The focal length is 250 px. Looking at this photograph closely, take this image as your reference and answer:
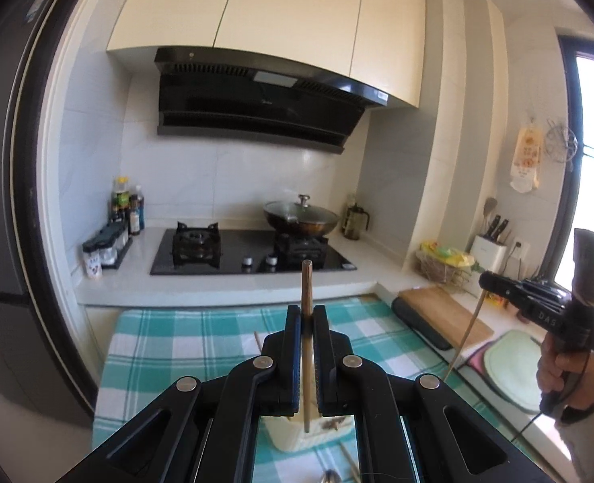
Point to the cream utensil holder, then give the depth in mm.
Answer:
(301, 436), 294 mm

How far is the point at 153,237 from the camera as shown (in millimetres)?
936

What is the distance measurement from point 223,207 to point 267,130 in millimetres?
426

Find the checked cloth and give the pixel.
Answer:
(177,346)

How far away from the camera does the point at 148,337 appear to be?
0.511 m

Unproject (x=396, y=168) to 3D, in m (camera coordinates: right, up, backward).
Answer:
(0.473, 0.353, -1.088)

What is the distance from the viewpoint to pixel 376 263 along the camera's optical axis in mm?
1044

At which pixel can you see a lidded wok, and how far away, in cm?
(301, 219), 90.5 cm

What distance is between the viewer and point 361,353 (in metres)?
0.597

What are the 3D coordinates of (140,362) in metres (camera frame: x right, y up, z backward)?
(-0.358, -0.269, -0.431)

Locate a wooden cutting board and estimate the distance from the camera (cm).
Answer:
(442,314), 66.7 cm

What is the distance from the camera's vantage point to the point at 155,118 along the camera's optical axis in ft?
2.938

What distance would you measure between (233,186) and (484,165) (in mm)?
1159

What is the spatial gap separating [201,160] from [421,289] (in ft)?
3.557

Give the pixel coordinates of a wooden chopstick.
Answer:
(307, 290)

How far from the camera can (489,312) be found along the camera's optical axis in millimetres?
735

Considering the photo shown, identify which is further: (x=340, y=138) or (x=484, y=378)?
(x=340, y=138)

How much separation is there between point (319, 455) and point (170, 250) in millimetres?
814

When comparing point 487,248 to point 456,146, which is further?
point 456,146

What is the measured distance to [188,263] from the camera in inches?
30.94

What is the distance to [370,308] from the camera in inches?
31.81

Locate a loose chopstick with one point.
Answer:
(349,465)
